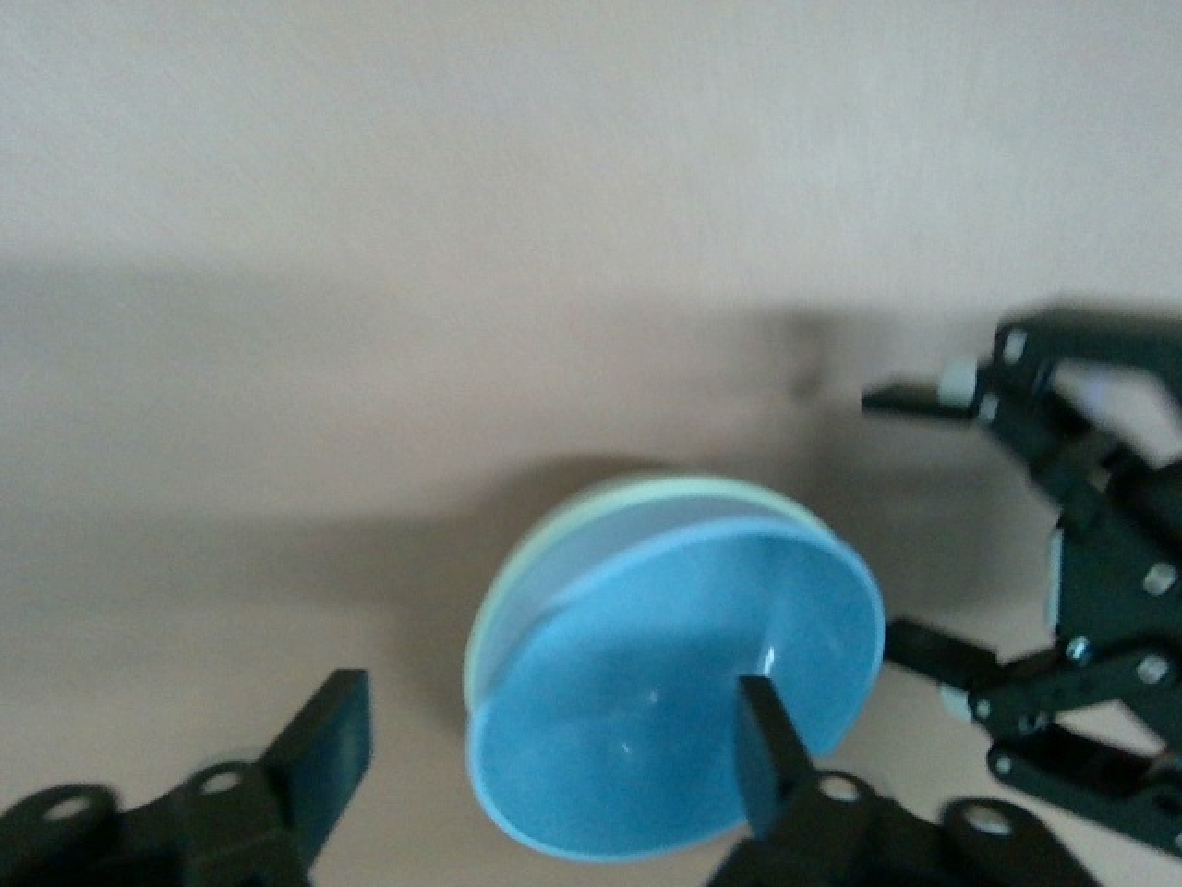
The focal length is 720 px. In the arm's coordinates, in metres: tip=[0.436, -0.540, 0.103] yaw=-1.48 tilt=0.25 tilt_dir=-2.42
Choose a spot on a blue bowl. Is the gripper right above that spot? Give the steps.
Blue bowl: pixel (675, 692)
Where the gripper would land: (526, 542)
Error right in the picture ≈ 0.048 m
Error up in the picture ≈ -0.048 m
Picture right, in the arm's axes = (cos(yaw), sin(yaw)) = (cos(-1.48), sin(-1.48)) = (0.091, -0.996)
Picture up, in the arm's axes = (-sin(yaw), cos(yaw)) = (0.996, 0.091)
Move = error right × picture right + error up × picture up = 0.048 × (0.091, -0.996) + (-0.048) × (0.996, 0.091) = (-0.043, -0.052) m
New position = tip + move = (0.436, -0.540) + (-0.043, -0.052) = (0.393, -0.592) m
Distance to move = √((-0.043)² + (-0.052)²) = 0.067 m
Lined up (within 0.02 m)? 0.067 ≥ 0.02, so no
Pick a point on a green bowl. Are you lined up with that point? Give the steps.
Green bowl: pixel (553, 546)
Where the gripper would land: (526, 542)
Error right in the picture ≈ 0.004 m
Error up in the picture ≈ 0.025 m
Picture right, in the arm's axes = (cos(yaw), sin(yaw)) = (cos(-1.48), sin(-1.48)) = (0.091, -0.996)
Picture up, in the arm's axes = (-sin(yaw), cos(yaw)) = (0.996, 0.091)
Move = error right × picture right + error up × picture up = 0.004 × (0.091, -0.996) + 0.025 × (0.996, 0.091) = (0.025, -0.002) m
New position = tip + move = (0.436, -0.540) + (0.025, -0.002) = (0.461, -0.542) m
Distance to move = √(0.025² + (-0.002)²) = 0.025 m
Lined up (within 0.02 m)? 0.025 ≥ 0.02, so no
